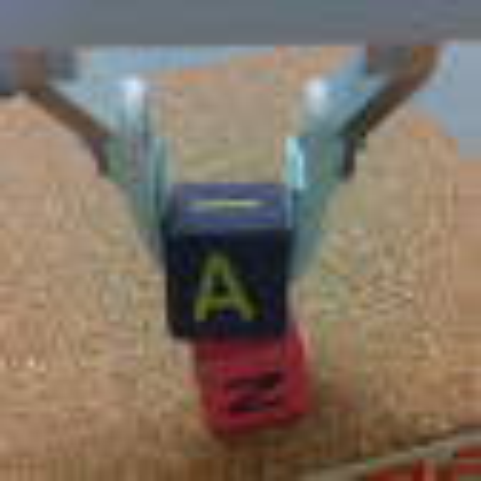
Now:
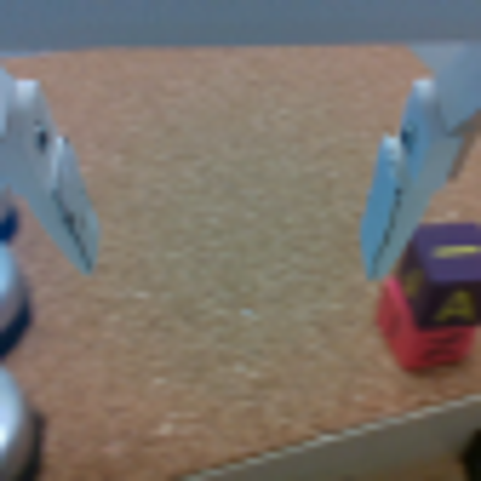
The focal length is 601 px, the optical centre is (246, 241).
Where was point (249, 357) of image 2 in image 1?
[5, 424]
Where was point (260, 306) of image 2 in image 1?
[54, 355]
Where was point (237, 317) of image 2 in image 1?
[18, 371]
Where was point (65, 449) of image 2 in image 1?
out of view
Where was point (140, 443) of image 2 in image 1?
out of view
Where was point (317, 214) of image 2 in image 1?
hidden
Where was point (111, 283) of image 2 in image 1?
out of view
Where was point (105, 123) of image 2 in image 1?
out of view
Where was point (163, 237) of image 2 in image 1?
out of view
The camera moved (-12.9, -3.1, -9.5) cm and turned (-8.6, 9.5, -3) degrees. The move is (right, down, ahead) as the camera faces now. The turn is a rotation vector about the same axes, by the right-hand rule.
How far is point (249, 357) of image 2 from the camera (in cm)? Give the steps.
Same point in image 1: (5, 424)
Lens distortion: small
With the camera's turn undone = (5, 424) rotated by (8.6, -9.5, 3) degrees = (-117, 324)
Shift in x = -117 − 249 = -366 px
Pixels from centre = -117 − 246 = -363 px
Depth = (focal length × move right − pixels from centre × move ahead) / shift = (601 × (-12.9) − (-363) × (-9.5)) / (-366) = (-7752.9 − 3448.5) / (-366) = -11201.4 / (-366) = 30.6 cm
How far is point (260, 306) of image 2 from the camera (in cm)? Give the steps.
Same point in image 1: (54, 355)
Lens distortion: small
With the camera's turn undone = (54, 355) rotated by (8.6, -9.5, 3) degrees = (-63, 255)
Shift in x = -63 − 260 = -323 px
Pixels from centre = -63 − 246 = -309 px
Depth = (focal length × move right − pixels from centre × move ahead) / shift = (601 × (-12.9) − (-309) × (-9.5)) / (-323) = (-7752.9 − 2935.5) / (-323) = -10688.4 / (-323) = 33.1 cm
